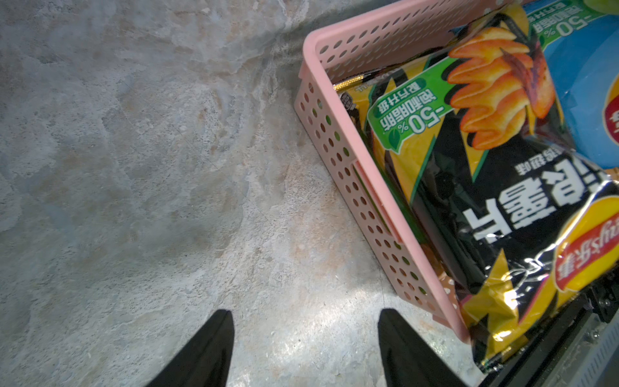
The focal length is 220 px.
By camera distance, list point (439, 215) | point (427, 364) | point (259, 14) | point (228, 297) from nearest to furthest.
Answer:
point (427, 364) < point (439, 215) < point (228, 297) < point (259, 14)

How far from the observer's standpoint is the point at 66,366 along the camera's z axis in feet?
0.526

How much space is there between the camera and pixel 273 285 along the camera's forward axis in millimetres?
208

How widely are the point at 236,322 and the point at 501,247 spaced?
0.701 ft

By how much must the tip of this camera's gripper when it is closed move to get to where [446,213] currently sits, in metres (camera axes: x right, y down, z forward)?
(0.101, -0.040, 0.061)

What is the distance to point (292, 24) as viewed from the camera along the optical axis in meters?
0.251

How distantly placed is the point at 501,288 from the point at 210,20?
33.4cm

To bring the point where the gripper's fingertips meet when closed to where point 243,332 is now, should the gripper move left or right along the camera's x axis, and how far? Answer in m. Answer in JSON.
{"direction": "left", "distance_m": 0.056}

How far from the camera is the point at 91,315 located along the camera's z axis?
168 millimetres

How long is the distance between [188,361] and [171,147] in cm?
18.1

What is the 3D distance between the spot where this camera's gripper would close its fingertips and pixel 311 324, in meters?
0.137

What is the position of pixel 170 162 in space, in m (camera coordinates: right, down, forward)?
(-0.122, -0.029, 0.196)

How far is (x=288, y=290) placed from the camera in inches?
8.33

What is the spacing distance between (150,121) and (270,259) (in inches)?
6.33

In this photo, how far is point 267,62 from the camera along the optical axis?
0.236 meters

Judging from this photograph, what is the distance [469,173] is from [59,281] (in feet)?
1.019

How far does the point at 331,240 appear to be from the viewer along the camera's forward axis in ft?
0.757

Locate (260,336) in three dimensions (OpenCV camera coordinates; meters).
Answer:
(-0.041, 0.120, 0.200)

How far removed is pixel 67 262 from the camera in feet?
0.548

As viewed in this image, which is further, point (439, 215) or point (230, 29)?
point (230, 29)

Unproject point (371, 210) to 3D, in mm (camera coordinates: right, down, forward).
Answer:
(60, 11, 199)

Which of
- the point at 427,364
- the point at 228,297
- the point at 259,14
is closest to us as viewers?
the point at 427,364

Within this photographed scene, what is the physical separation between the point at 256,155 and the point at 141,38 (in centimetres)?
14.4

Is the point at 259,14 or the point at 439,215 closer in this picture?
the point at 439,215

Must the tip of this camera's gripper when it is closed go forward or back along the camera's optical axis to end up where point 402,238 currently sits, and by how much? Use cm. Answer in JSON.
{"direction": "forward", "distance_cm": 6.8}

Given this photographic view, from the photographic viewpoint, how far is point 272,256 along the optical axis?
0.211 meters

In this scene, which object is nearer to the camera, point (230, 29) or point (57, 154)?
point (57, 154)
